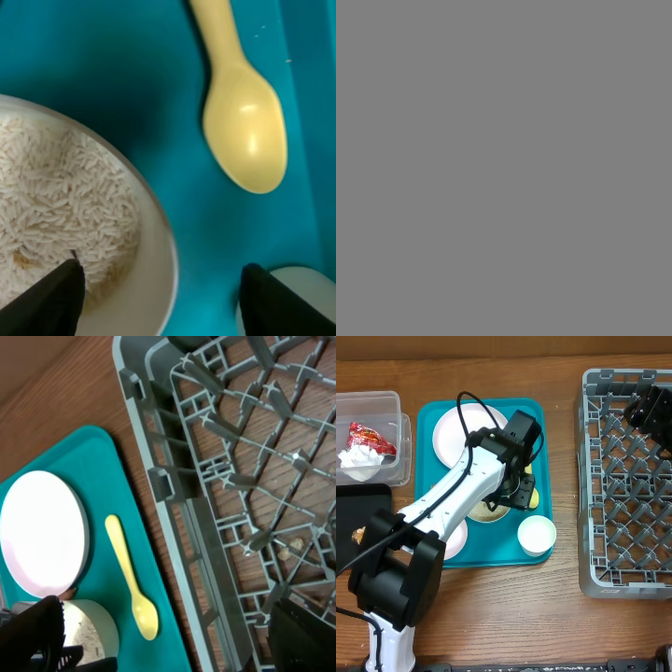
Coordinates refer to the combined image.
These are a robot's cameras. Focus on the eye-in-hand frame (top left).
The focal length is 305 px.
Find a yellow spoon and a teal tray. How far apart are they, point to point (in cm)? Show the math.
Yellow spoon: pixel (243, 121), depth ≈ 12.3 cm
Teal tray: pixel (97, 56), depth ≈ 12.0 cm
Difference across the image ≈ 6.4 cm
Depth difference = 12.3 - 12.0 = 0.3 cm
Straight-line distance = √(difference across the image² + depth difference²) = √(6.4² + 0.3²) = 6.4 cm
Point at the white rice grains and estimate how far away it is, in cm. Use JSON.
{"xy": [23, 215], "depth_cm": 12.3}
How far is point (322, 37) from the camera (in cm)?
11.4
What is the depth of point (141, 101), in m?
0.127
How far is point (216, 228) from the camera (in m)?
0.150
